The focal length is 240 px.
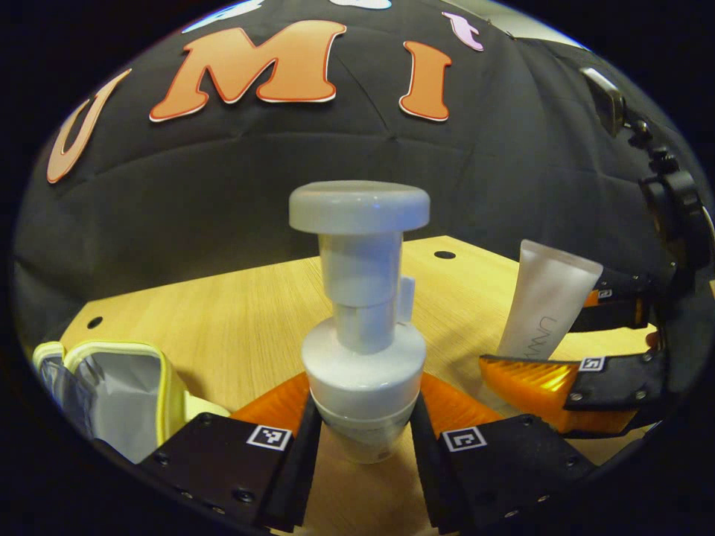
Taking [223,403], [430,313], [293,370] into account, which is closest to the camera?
[223,403]

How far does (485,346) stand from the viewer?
0.934 ft

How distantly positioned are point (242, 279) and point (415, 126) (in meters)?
0.59

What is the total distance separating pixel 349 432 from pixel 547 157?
3.712 ft

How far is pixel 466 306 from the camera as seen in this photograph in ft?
1.25

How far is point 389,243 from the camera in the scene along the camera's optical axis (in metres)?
0.07

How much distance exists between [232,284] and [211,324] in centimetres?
14.1

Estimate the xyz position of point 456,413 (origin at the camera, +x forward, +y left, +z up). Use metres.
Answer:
(0.083, -0.045, -0.076)

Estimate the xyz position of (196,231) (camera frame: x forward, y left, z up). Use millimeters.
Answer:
(431, 351, 91)

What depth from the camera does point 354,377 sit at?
0.08m

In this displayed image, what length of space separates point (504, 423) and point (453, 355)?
23.8cm

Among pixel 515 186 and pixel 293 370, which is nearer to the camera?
pixel 293 370

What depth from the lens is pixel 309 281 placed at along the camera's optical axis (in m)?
0.48

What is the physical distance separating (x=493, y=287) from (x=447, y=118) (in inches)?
21.09

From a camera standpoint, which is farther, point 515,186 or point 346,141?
point 515,186

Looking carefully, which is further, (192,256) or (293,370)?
(192,256)

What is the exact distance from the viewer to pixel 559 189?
0.69 metres

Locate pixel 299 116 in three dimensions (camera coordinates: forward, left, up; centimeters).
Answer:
(38.4, 12.1, 35.1)

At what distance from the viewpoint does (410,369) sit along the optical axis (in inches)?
3.10

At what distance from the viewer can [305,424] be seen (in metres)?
0.08

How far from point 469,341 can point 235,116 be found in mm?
627

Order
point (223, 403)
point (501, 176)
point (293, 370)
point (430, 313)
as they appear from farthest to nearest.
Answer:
point (501, 176) → point (430, 313) → point (293, 370) → point (223, 403)

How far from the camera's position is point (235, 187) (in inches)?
16.90
